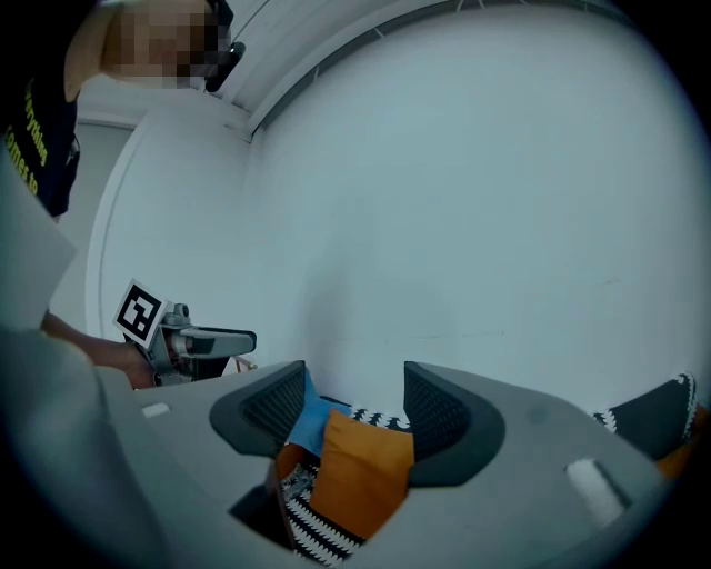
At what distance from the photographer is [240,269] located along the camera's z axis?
1033mm

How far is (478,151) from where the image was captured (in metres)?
0.34

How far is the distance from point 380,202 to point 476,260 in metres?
0.35

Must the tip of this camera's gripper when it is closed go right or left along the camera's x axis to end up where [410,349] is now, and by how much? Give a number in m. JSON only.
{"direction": "right", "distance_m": 0.173}

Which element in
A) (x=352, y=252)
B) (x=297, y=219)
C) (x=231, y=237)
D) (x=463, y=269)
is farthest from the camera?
(x=231, y=237)

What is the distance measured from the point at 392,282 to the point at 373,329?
16.9 cm

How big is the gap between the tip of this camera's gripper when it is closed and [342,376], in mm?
604

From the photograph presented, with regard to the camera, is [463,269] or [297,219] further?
[297,219]

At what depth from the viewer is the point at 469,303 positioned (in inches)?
15.05

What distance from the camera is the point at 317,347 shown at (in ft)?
2.29

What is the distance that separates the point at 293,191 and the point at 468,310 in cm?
94.2

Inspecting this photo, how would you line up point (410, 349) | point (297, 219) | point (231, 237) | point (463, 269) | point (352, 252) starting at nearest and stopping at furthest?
point (463, 269) → point (410, 349) → point (352, 252) → point (297, 219) → point (231, 237)

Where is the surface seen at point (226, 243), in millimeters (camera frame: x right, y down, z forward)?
(-881, -268, 967)

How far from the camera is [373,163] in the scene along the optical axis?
1.771ft

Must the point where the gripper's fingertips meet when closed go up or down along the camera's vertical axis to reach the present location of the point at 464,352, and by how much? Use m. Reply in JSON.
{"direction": "down", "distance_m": 0.133}

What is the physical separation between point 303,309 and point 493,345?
28.07 inches

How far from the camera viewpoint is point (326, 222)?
670mm

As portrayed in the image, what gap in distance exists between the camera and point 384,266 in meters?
0.52

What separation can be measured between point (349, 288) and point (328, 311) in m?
0.14

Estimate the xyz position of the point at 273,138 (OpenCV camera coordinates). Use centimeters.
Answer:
(-65.5, -117.0, 102.5)

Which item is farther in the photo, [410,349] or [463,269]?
[410,349]

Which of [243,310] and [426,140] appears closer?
[426,140]

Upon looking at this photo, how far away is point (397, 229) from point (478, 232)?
9.13 inches

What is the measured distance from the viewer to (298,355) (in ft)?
2.54

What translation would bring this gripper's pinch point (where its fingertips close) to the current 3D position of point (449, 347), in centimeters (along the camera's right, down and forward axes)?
(26.5, 12.3, 30.1)

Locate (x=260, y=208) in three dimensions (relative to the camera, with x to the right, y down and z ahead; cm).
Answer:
(-66.2, -52.4, 102.9)

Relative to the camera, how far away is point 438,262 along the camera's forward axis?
1.412ft
